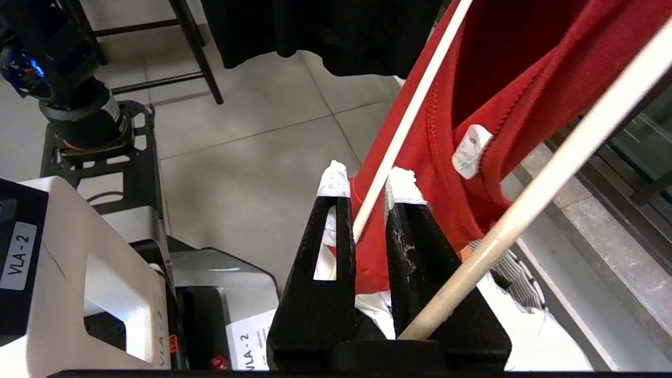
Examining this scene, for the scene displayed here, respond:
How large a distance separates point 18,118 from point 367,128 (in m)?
1.222

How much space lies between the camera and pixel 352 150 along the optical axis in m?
1.172

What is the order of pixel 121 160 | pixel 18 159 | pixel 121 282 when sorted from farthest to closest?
pixel 18 159, pixel 121 160, pixel 121 282

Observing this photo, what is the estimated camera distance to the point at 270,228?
3.224ft

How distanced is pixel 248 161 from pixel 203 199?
188 mm

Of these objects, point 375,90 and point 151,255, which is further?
point 375,90

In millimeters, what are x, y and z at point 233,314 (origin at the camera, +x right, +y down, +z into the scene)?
(-188, 227, 608)

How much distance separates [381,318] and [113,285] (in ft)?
1.221

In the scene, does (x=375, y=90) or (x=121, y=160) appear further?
(x=375, y=90)

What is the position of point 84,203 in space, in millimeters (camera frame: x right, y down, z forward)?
(-203, 12, 268)

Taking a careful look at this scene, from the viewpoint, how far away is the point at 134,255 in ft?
1.149

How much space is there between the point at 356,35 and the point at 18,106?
1352mm

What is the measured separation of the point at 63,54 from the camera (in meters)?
0.382

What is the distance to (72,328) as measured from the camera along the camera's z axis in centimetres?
21.3

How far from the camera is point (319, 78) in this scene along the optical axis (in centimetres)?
136.6

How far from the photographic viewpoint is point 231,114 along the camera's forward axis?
1.215 meters

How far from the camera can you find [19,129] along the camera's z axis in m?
1.139
